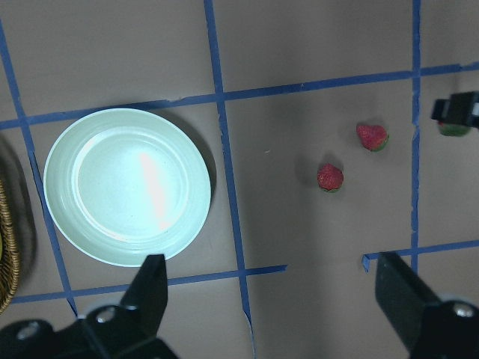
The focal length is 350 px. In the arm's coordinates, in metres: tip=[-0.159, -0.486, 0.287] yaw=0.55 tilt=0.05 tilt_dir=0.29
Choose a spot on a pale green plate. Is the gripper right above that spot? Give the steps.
Pale green plate: at (127, 186)
Where the gripper would land: (247, 158)
Gap right in the picture ≈ -0.151 m
Gap up in the picture ≈ -0.032 m
Picture right, in the arm's axes = (cos(yaw), sin(yaw)) = (cos(0.55), sin(0.55)) = (0.853, 0.523)
Picture up, in the arm's axes = (-sin(yaw), cos(yaw)) = (-0.523, 0.853)
Move = gap right × picture right + gap up × picture up = -0.151 × (0.853, 0.523) + (-0.032) × (-0.523, 0.853) = (-0.112, -0.106) m
Goal = tip + move = (-0.159, -0.486) + (-0.112, -0.106) = (-0.271, -0.592) m
Length of the move = √((-0.112)² + (-0.106)²) = 0.154 m
Lined up (within 0.02 m)? 0.154 ≥ 0.02, so no
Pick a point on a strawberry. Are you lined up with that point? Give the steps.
Strawberry: at (373, 136)
Where the gripper would land: (247, 158)
Gap right in the picture ≈ 0.147 m
Gap up in the picture ≈ 0.029 m
Picture right, in the arm's axes = (cos(yaw), sin(yaw)) = (cos(0.55), sin(0.55)) = (0.853, 0.523)
Picture up, in the arm's axes = (-sin(yaw), cos(yaw)) = (-0.523, 0.853)
Move = gap right × picture right + gap up × picture up = 0.147 × (0.853, 0.523) + 0.029 × (-0.523, 0.853) = (0.110, 0.102) m
Goal = tip + move = (-0.159, -0.486) + (0.110, 0.102) = (-0.049, -0.384) m
Length of the move = √(0.110² + 0.102²) = 0.150 m
Lined up (within 0.02 m)? 0.150 ≥ 0.02, so no
